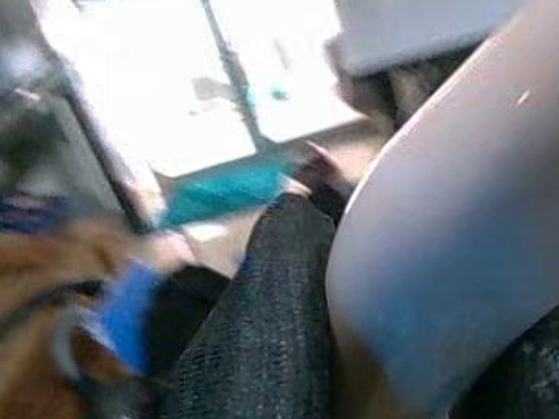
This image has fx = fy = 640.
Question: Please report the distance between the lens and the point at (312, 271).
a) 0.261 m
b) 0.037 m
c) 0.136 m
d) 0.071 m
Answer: d) 0.071 m

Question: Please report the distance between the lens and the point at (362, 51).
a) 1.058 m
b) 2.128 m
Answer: a) 1.058 m

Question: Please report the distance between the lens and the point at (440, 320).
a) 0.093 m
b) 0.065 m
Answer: b) 0.065 m

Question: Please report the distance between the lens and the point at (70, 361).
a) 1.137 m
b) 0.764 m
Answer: a) 1.137 m

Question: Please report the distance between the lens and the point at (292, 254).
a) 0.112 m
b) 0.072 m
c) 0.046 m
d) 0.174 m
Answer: b) 0.072 m

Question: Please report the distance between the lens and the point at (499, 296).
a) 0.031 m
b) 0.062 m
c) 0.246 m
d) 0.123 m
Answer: b) 0.062 m

